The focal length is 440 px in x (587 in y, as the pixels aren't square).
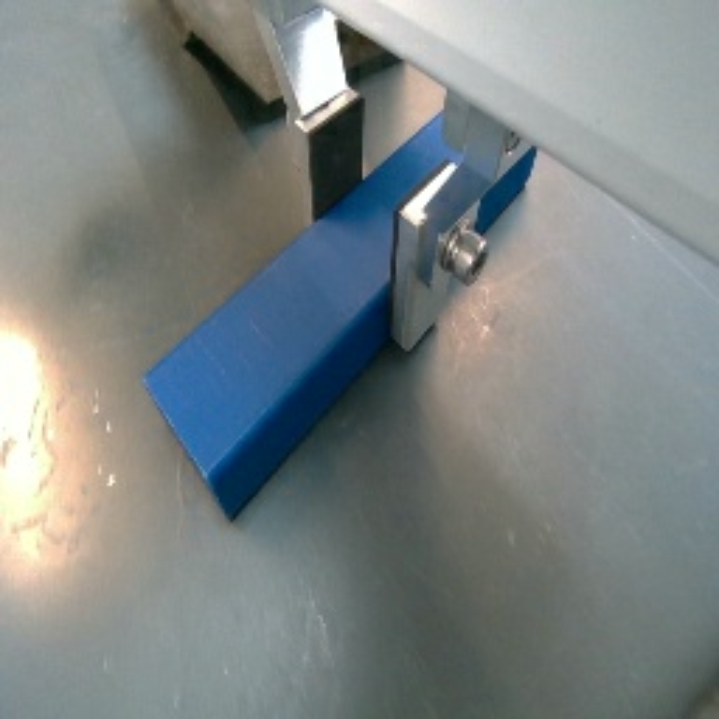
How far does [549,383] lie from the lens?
139 mm

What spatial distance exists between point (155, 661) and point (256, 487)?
0.129 feet

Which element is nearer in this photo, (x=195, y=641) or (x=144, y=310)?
(x=195, y=641)

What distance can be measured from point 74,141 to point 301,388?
149mm

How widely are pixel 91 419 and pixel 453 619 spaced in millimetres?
114

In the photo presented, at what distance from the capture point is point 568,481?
0.12m

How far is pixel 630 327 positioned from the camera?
0.15 m

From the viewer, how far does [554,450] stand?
129 millimetres

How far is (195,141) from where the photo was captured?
0.19 meters

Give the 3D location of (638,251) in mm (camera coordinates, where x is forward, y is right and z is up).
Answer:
(163, 108, 30)

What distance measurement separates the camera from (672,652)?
10.6cm

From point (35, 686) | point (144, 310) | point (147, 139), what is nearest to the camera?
point (35, 686)

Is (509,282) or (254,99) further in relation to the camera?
(254,99)

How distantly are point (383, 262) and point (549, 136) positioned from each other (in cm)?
7.8

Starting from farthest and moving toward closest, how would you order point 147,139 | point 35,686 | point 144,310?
point 147,139, point 144,310, point 35,686

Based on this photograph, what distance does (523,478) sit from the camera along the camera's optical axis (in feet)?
0.41

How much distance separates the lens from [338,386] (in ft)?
0.45

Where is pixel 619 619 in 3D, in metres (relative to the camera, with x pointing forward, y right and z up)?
(0.109, 0.067, -0.049)

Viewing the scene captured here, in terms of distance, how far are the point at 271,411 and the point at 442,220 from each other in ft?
0.20

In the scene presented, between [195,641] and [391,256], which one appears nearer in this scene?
[195,641]

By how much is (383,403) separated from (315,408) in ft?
0.07

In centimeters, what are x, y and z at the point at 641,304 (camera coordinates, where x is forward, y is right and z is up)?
(15.2, 10.2, 1.4)

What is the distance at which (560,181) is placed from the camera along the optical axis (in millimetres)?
179
